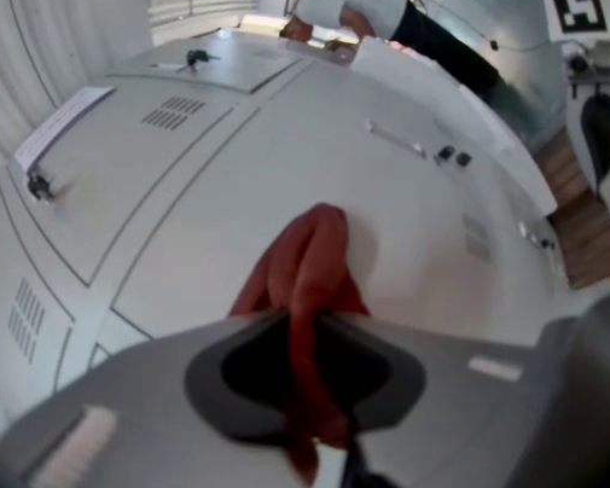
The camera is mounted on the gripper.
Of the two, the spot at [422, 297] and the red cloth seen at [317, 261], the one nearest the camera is the red cloth seen at [317, 261].
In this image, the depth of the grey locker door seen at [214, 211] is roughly 135 mm.
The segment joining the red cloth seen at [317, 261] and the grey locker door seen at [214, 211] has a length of 91 mm.
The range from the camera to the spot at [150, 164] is 133 mm.
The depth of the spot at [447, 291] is 161 mm.
